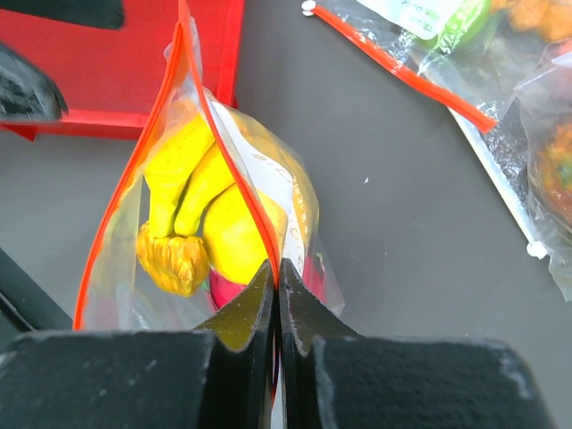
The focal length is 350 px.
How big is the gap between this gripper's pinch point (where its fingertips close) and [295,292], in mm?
40

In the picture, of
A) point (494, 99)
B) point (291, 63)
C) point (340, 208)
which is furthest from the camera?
point (291, 63)

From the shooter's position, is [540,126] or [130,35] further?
[130,35]

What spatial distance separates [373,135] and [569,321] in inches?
10.59

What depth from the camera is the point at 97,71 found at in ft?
1.28

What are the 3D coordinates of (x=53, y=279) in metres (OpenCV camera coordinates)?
(-0.235, 0.062, 0.350)

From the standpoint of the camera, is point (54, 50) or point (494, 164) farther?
point (54, 50)

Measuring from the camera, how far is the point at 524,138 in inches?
12.59

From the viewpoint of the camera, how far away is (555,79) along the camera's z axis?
0.871 ft

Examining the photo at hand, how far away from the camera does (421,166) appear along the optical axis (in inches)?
14.63

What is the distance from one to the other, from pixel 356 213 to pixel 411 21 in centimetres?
20.1

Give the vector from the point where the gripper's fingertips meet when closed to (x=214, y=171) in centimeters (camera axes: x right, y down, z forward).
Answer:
(-3.8, -4.7, 5.5)

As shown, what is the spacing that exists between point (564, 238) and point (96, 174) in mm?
464

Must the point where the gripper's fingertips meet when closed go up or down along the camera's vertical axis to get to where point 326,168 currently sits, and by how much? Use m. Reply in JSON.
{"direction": "up", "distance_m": 0.072}

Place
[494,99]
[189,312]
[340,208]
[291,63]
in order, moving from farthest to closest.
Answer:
[291,63], [340,208], [189,312], [494,99]

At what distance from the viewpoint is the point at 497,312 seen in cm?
34.3

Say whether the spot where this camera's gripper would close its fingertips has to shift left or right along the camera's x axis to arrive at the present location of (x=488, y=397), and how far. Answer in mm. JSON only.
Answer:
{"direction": "right", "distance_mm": 22}

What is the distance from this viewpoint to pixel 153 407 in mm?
30

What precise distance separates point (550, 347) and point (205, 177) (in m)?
0.36

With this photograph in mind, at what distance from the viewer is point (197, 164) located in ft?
0.66

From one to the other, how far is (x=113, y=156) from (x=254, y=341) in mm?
362

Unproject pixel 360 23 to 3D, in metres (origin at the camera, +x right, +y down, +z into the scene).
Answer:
(0.081, -0.210, 0.377)

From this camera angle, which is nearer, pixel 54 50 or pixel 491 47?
pixel 491 47

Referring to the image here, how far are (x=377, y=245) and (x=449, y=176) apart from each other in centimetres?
10.8

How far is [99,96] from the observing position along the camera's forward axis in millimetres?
382

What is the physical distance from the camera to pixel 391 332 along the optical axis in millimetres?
340

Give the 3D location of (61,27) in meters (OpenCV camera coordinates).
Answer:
(-0.260, -0.220, 0.400)
